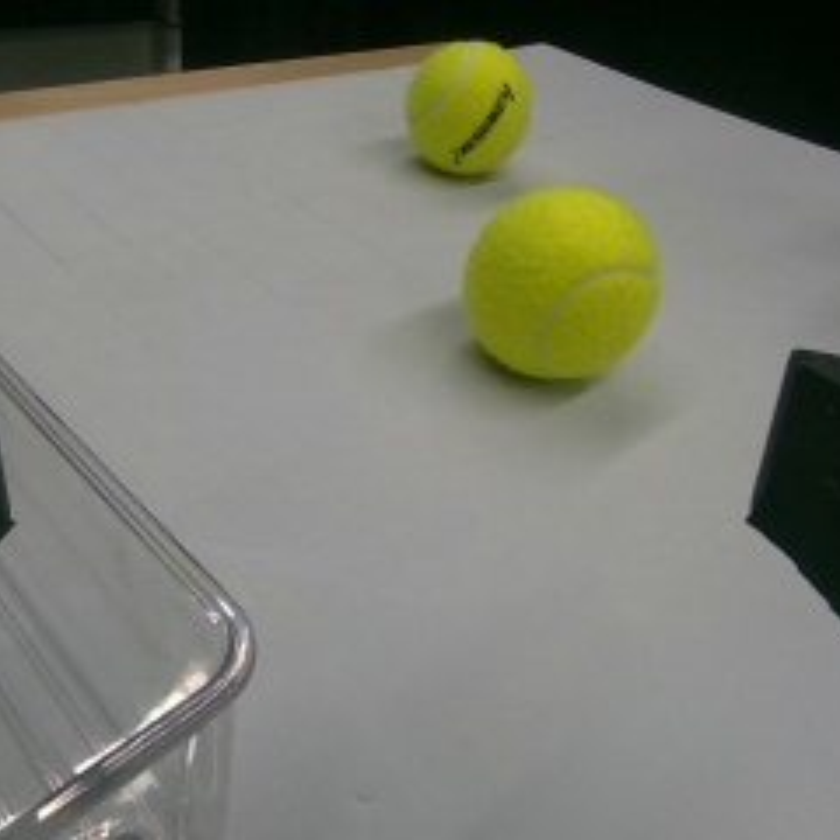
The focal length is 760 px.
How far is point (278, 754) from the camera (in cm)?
15.7
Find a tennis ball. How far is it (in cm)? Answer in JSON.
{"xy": [561, 285], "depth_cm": 23.9}
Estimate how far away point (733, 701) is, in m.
0.18
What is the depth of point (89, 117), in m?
0.43
